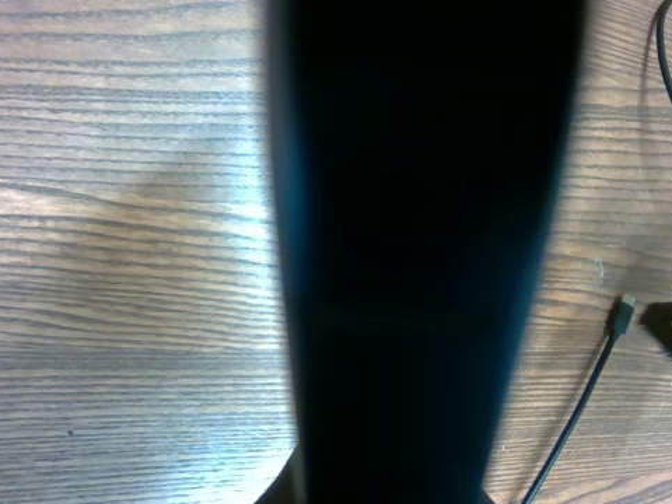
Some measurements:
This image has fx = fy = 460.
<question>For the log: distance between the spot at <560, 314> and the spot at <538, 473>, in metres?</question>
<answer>The direct distance between the spot at <560, 314> and the spot at <538, 473> works out to 0.105 m.</answer>
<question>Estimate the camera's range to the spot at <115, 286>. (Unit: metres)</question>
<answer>The distance from the camera to the spot at <115, 286> is 0.215 m.</answer>
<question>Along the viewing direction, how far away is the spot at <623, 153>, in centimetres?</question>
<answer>Measured from the camera, the spot at <623, 153> is 30.8 cm away.</answer>
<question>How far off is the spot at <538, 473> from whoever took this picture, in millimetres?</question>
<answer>Measured from the camera, the spot at <538, 473> is 289 mm away.</answer>
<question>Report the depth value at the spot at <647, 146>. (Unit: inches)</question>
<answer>In camera coordinates, the spot at <647, 146> has a depth of 12.4 in.</answer>
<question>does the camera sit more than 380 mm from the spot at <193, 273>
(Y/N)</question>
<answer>N</answer>
